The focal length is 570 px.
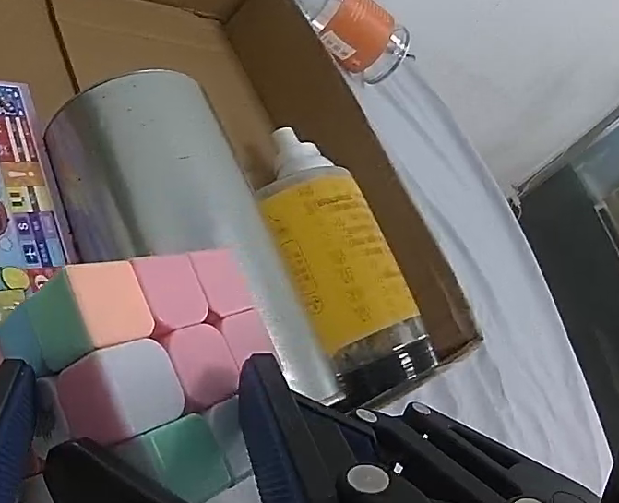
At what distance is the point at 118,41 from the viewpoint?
13.47 inches

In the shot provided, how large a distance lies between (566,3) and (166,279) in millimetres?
1298

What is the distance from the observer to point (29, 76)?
10.85 inches

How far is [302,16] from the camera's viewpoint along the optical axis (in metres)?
0.419

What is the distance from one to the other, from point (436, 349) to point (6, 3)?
1.140 feet

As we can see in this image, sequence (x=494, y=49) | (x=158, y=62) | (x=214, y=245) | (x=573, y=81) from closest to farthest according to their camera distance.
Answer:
(x=214, y=245)
(x=158, y=62)
(x=494, y=49)
(x=573, y=81)

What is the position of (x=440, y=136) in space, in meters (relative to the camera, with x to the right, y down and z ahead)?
(0.179, -0.146, 0.732)

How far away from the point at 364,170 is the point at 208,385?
288 millimetres

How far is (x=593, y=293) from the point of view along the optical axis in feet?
8.633

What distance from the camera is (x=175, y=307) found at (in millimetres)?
127

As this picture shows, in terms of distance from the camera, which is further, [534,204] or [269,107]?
[534,204]

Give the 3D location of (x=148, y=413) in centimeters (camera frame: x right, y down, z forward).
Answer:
(-3.1, 3.3, 10.9)

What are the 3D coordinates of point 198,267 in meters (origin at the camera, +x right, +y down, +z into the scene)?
(-0.027, 0.004, 0.138)

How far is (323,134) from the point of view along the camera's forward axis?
41.0 centimetres

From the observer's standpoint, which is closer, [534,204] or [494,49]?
[494,49]

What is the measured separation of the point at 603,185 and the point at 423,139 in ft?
7.678

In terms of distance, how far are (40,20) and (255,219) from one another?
20.6 cm

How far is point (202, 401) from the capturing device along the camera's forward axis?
0.398 ft

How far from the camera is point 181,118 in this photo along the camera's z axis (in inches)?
9.08

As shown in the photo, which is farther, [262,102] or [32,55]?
[262,102]

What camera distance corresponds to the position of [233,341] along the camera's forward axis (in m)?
0.136

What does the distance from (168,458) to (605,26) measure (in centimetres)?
169.4

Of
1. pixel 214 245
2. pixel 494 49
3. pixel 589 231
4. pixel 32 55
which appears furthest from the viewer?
pixel 589 231
